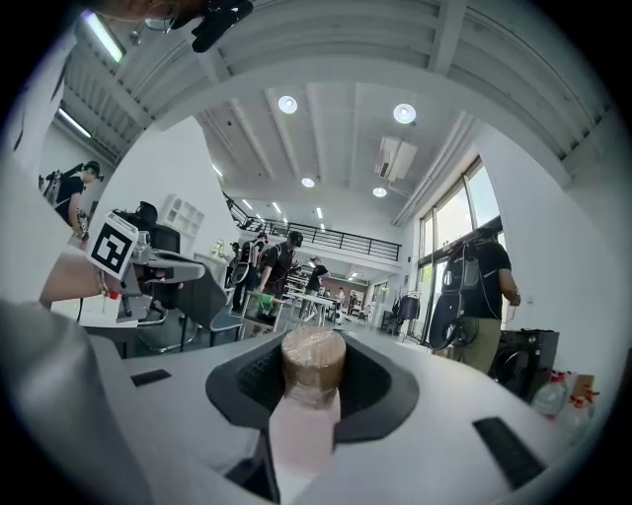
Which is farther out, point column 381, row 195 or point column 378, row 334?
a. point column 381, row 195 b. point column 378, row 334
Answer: a
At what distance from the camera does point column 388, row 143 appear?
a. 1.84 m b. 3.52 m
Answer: b
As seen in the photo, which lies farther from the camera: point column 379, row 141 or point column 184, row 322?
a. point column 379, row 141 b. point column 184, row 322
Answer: a
